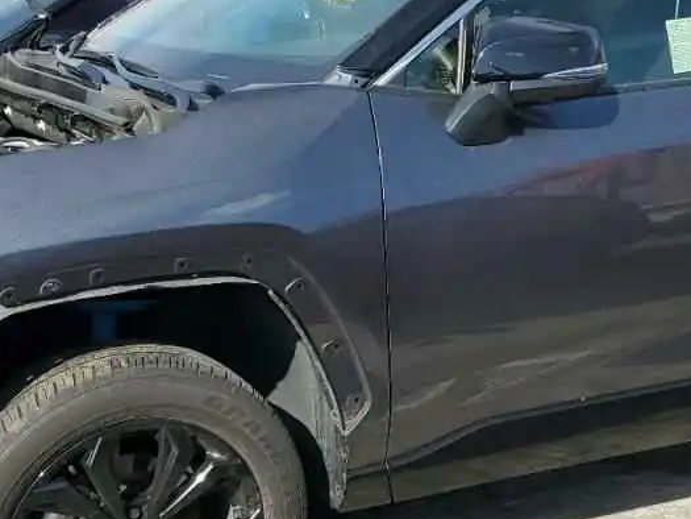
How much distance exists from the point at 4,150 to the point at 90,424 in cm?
73

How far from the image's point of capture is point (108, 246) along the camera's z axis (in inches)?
116

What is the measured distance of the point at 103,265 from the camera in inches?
116

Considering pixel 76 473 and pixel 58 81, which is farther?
pixel 58 81

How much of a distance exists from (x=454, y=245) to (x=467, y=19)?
576 millimetres

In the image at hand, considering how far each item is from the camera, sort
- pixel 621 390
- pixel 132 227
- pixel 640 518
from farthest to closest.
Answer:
1. pixel 640 518
2. pixel 621 390
3. pixel 132 227

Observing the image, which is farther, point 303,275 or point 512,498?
point 512,498

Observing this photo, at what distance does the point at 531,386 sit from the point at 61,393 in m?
1.20

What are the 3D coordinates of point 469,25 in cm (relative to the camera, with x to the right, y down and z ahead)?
(31, -58, 337)

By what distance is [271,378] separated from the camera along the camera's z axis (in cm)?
336

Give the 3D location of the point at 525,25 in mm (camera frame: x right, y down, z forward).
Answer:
(424, -546, 3180)

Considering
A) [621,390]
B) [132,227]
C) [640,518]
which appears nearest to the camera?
[132,227]

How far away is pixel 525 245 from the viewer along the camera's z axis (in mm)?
3331

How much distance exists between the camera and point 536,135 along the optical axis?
11.0 ft

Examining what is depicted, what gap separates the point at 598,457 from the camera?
3.72 m

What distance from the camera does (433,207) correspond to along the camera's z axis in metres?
3.23

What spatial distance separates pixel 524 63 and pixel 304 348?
2.77 feet

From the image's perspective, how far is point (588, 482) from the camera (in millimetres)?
4584

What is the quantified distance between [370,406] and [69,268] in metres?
0.81

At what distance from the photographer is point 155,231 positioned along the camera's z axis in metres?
2.98

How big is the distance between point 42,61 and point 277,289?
1.29m

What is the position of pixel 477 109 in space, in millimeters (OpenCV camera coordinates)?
(318, -357, 3254)

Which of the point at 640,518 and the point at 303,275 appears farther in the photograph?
the point at 640,518
